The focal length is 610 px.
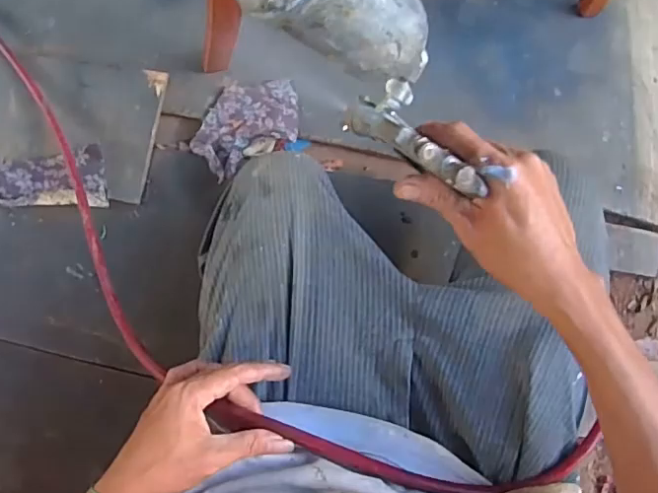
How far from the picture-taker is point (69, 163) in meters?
0.693

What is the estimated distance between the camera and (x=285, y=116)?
2.442ft

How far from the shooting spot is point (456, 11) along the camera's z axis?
80.6cm

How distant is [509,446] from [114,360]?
0.523 meters

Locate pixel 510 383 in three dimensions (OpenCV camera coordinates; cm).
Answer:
(15.5, 11.3, 48.2)

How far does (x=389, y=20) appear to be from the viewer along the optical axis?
34.9 cm

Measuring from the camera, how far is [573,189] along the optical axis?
1.774 ft

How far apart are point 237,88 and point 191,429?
1.541 feet

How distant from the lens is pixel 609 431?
361 mm

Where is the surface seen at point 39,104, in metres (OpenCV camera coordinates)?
(-0.374, -0.188, 0.713)

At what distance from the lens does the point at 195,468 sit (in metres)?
0.403

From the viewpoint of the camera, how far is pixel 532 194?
0.364 m

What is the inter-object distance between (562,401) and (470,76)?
0.478 metres

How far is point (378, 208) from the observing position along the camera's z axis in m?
0.749

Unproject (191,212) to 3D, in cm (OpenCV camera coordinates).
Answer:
(-16.9, -4.2, 73.4)
